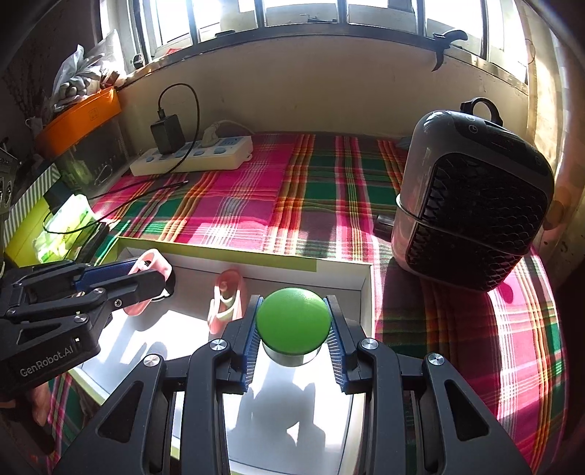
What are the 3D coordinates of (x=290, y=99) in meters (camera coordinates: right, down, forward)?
(0.000, -0.267, 0.350)

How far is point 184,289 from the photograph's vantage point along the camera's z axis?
0.180m

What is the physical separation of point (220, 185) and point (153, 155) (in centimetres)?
20.9

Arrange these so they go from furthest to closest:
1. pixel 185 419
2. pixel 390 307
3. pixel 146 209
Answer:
pixel 146 209 → pixel 390 307 → pixel 185 419

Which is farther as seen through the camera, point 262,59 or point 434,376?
point 262,59

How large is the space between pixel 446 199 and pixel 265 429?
182mm

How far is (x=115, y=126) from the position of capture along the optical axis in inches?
14.51

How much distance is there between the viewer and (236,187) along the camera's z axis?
281mm

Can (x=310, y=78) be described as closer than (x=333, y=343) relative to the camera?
No

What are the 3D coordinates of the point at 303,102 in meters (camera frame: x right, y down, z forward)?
(0.024, -0.261, 0.350)

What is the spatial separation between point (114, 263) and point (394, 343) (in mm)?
207

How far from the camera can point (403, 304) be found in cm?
15.7

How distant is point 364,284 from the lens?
0.156 meters

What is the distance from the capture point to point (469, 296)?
15.1 cm

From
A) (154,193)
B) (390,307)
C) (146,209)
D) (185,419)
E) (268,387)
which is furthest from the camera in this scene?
(154,193)

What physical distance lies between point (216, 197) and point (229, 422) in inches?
9.43

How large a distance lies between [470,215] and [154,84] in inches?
22.90

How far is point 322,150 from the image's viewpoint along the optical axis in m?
0.336

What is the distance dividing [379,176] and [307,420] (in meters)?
0.286

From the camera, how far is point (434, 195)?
0.114m

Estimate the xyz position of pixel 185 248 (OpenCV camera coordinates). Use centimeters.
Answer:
(-8.7, 0.3, 17.2)

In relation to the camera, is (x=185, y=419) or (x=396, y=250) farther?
(x=396, y=250)

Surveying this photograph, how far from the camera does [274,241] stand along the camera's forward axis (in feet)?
0.700
